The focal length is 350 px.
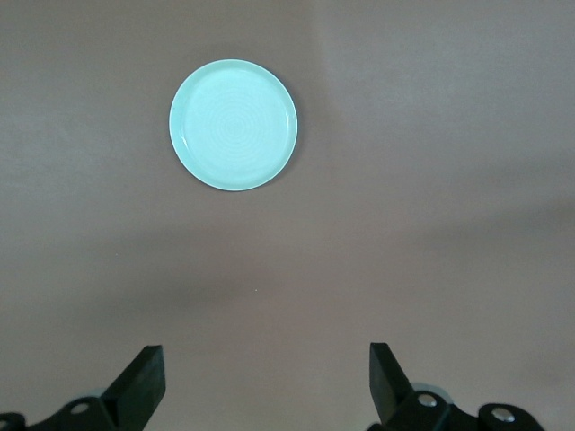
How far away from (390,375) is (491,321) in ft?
1.884

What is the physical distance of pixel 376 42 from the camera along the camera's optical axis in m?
0.502

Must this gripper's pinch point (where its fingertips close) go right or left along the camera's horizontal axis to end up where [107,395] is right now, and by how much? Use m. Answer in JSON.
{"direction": "left", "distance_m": 0.051}

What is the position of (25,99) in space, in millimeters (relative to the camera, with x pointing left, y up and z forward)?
(386, 175, 503)

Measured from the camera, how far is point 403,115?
52.2cm

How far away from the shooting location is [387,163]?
53.5 centimetres

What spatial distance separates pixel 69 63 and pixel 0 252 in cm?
31.4

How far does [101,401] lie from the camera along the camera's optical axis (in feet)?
0.362

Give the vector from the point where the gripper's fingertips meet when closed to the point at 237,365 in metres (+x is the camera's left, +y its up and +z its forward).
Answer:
(0.079, -0.186, 0.427)

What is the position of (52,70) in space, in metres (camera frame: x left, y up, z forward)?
(0.342, 0.215, 0.497)

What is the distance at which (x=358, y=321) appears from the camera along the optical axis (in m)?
0.582

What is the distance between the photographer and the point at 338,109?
519 mm

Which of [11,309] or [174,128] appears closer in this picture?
[174,128]

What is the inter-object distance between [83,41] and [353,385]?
68.7 cm

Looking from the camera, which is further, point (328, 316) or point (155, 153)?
point (328, 316)

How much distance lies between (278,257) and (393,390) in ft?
1.468

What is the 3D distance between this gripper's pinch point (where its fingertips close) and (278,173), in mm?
392

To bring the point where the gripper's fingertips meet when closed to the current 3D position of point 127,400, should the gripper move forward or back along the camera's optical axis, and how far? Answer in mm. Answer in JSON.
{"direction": "back", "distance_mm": 47}

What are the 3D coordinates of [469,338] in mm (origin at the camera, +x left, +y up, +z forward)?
(-308, -206, 594)

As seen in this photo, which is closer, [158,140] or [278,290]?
[158,140]

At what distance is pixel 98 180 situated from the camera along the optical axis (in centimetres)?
52.8

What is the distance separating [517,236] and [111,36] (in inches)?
27.22

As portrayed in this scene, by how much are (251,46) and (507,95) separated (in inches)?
15.33

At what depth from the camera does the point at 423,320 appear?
1.919 feet

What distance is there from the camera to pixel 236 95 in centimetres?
51.0
